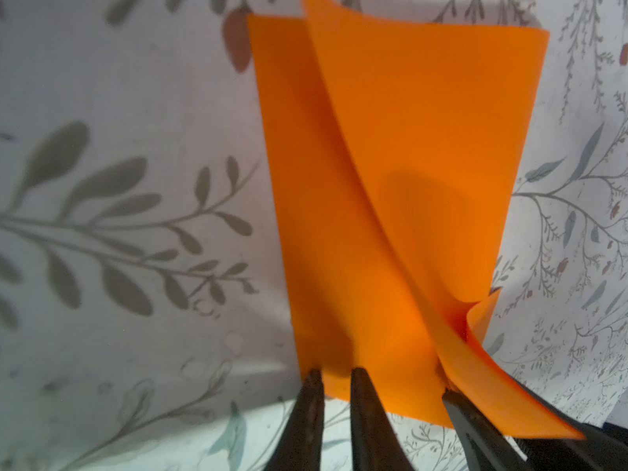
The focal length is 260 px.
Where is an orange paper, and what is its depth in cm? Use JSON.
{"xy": [397, 106], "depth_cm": 7.2}
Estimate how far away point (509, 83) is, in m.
0.09
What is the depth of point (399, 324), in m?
0.10
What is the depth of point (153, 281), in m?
0.06
